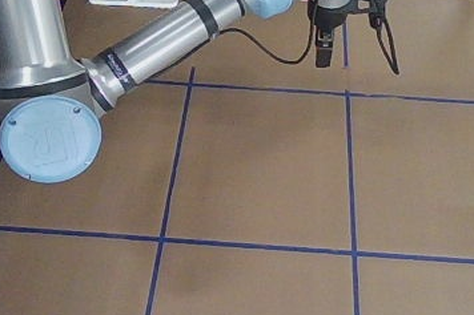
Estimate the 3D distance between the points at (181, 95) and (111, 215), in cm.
34.1
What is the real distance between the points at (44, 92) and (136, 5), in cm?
86.1
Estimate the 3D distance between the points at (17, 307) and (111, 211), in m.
0.24
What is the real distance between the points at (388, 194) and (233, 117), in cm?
40.0
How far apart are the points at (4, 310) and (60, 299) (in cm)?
10.4
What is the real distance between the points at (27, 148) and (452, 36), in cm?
113.8
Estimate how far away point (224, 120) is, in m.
1.19
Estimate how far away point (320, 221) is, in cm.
104.4
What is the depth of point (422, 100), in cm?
122.6
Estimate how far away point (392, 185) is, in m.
1.09
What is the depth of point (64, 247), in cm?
101.0
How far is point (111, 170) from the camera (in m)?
1.12
